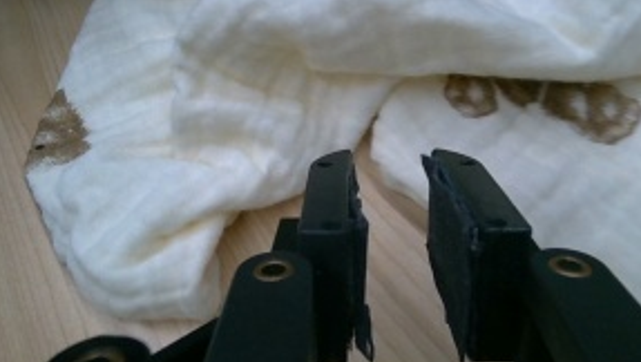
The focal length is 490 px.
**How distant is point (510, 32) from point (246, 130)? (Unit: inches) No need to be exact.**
Straight line: 3 in.

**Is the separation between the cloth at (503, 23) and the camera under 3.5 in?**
no

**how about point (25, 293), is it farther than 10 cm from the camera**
yes

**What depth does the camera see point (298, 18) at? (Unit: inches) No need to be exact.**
Maybe 5 in.

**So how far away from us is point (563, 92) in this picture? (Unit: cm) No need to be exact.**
It's roughly 13 cm from the lens.

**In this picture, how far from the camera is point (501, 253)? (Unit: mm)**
Estimated at 69 mm.

